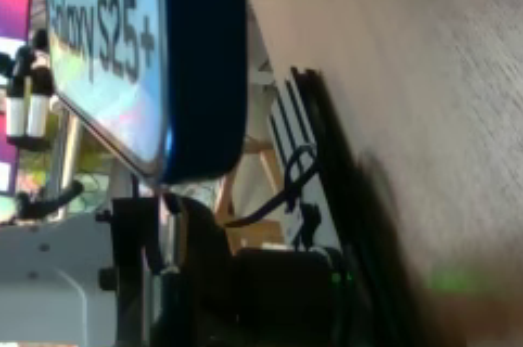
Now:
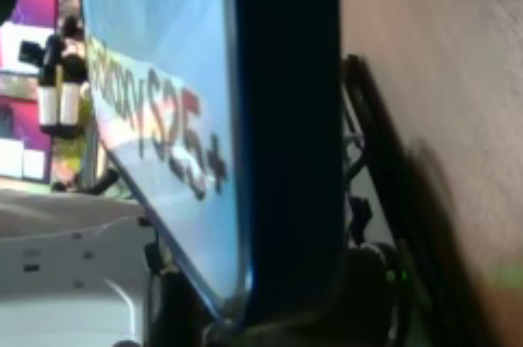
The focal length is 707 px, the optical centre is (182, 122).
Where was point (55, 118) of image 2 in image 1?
[22, 129]
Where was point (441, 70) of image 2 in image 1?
[390, 84]
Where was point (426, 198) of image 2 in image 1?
[373, 206]
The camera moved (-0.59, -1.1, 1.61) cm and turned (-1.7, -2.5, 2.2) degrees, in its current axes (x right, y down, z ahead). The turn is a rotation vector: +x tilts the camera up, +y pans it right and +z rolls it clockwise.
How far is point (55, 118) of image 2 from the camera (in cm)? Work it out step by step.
Same point in image 1: (22, 129)
Lens distortion: small
With the camera's turn undone = (22, 129) rotated by (1.7, 2.5, -2.2) degrees = (54, 114)
Parallax in y = 114 - 118 = -4 px, too small to triangulate
Estimated depth ≈ 226.9 cm
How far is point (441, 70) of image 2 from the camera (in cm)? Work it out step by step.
Same point in image 1: (390, 84)
Lens distortion: small
With the camera's turn undone = (390, 84) rotated by (1.7, 2.5, -2.2) degrees = (422, 54)
Parallax in x = 422 - 441 = -19 px
Pixels from centre = 422 - 182 = 240 px
Depth = (focal length · move right - pixels from centre · move ahead) / parallax = (707 · (-0.59) - 240 · 1.61) / (-19) = (-417.13 - 386.4) / (-19) = -803.53 / (-19) = 42.3 cm
